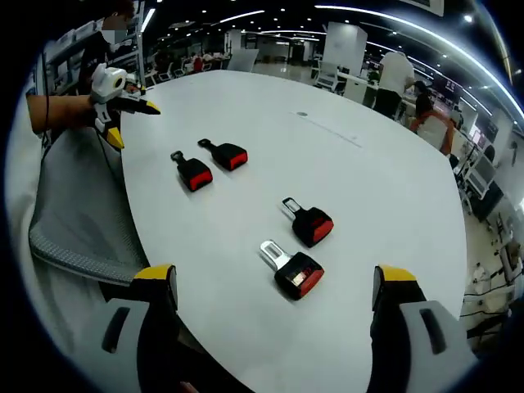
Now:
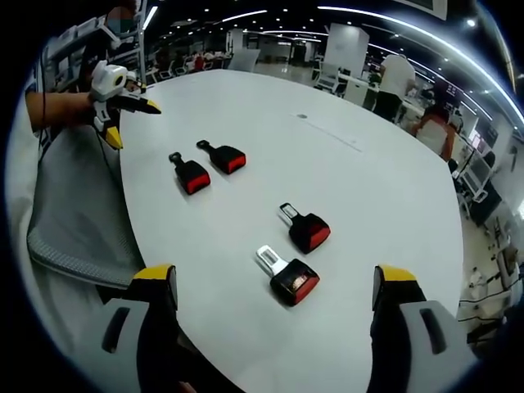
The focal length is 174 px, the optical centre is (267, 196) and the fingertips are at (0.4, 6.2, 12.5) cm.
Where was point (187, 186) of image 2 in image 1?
[189, 183]
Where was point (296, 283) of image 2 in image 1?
[301, 277]
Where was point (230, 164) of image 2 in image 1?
[232, 161]
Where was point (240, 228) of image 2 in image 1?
[243, 223]
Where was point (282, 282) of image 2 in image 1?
[287, 276]
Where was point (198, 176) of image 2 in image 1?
[200, 173]
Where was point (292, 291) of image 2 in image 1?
[297, 284]
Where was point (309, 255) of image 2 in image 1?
[312, 248]
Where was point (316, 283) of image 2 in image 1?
[321, 276]
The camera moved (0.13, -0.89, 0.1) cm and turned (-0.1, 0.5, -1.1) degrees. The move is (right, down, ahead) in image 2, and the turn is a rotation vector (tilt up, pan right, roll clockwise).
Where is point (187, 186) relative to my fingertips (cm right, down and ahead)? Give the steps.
In image 1: (189, 183)
Lens distortion: small
Corrected for the turn = (189, 183) rotated by (0.1, -0.5, 1.1) degrees = (187, 181)
Parallax in y = 181 − 186 = -5 px, too small to triangulate
Depth by eye ≈ 29.7 cm
Right of the camera ≈ -14.7 cm
Down from the camera ≈ -1.9 cm
Offset = (right, down, depth) − fingertips = (-14.7, -1.9, 29.7) − (0.4, 6.2, 12.5) = (-15.1, -8.1, 17.2) cm
Would closing now pinch that exact spot? no
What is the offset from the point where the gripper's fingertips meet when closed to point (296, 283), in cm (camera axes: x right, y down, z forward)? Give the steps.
In image 1: (301, 277)
Lens distortion: small
Corrected for the turn = (301, 277) rotated by (0.1, -0.5, 1.1) degrees = (298, 277)
Parallax in y = 277 − 283 = -6 px, too small to triangulate
Depth by eye ≈ 19.5 cm
Right of the camera ≈ 3.7 cm
Down from the camera ≈ 10.8 cm
Offset = (right, down, depth) − fingertips = (3.7, 10.8, 19.5) − (0.4, 6.2, 12.5) = (3.3, 4.6, 7.0) cm
Would closing now pinch that exact spot? no
